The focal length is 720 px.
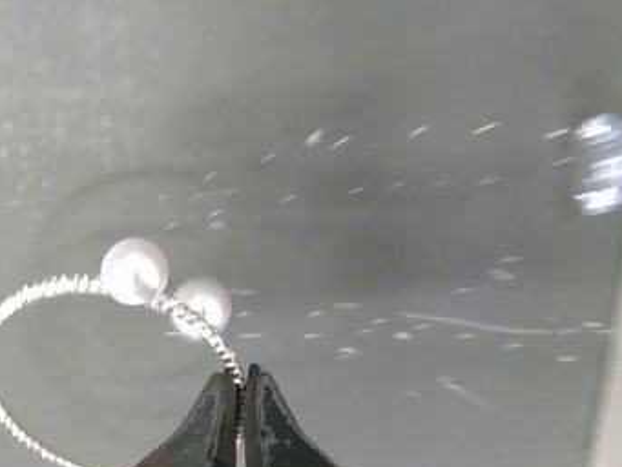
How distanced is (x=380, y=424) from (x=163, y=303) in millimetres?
72

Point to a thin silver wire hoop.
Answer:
(17,380)

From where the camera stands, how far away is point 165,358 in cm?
17.7

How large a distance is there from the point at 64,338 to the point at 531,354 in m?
0.118

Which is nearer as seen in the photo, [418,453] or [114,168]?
[114,168]

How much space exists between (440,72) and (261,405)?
77mm

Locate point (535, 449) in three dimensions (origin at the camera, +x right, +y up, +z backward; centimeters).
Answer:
(6.3, -6.1, -20.0)

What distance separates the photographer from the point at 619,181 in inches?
5.74

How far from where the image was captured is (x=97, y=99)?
0.146m

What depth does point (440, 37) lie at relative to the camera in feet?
0.482

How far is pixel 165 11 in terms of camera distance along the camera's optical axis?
140mm

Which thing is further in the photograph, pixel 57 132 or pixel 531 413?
pixel 531 413

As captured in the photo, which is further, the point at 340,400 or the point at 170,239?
the point at 340,400

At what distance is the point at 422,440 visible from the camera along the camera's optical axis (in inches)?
7.70

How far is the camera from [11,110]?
0.478 feet

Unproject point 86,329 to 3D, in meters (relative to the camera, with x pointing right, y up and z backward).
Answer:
(-0.055, -0.023, -0.171)

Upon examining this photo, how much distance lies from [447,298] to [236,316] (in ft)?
0.169

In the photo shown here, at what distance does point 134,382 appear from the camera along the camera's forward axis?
7.06 inches
